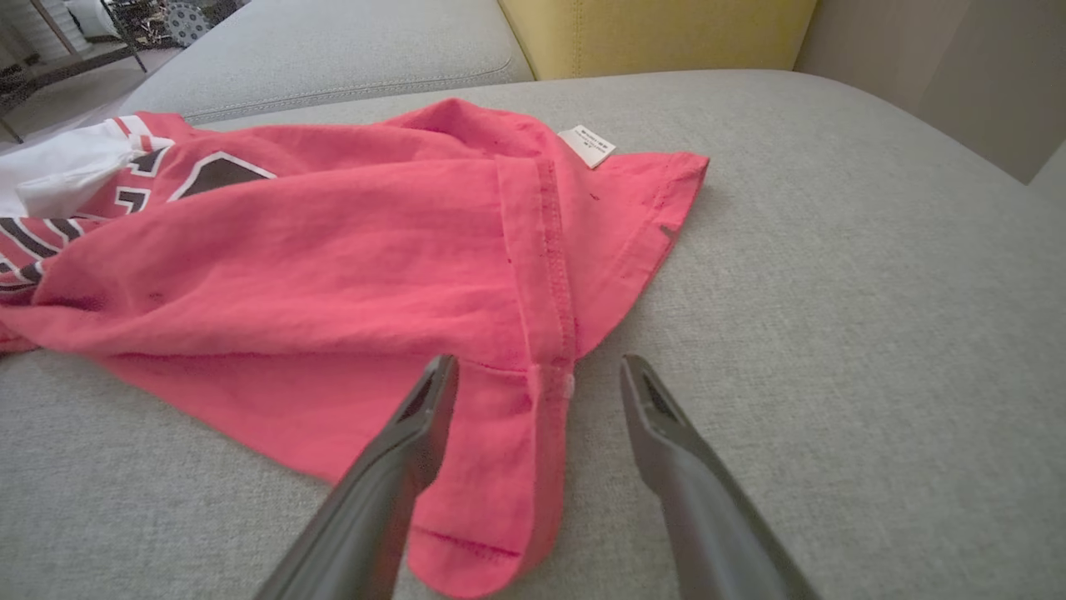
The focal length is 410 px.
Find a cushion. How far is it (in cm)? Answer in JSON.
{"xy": [294, 55], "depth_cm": 50.4}
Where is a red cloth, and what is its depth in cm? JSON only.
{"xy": [427, 236], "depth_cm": 13.4}
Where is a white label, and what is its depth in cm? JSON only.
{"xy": [594, 148], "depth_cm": 23.0}
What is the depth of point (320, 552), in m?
0.059
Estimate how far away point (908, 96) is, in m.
0.386
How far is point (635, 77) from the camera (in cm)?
36.8
